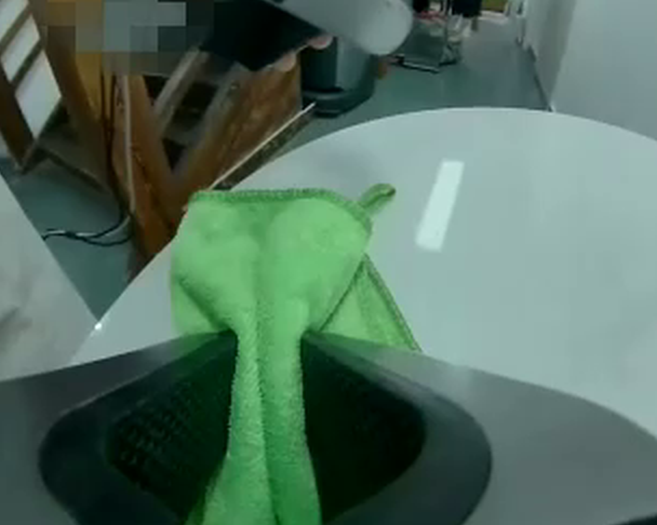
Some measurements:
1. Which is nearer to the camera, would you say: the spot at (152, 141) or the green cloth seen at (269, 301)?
the green cloth seen at (269, 301)
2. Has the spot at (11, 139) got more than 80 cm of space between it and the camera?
yes
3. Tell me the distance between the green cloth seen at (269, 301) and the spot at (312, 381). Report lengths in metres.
0.029 m
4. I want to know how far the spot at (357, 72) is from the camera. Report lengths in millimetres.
1714 mm
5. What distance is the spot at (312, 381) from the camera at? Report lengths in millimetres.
101 mm
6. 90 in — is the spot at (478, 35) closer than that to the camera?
no
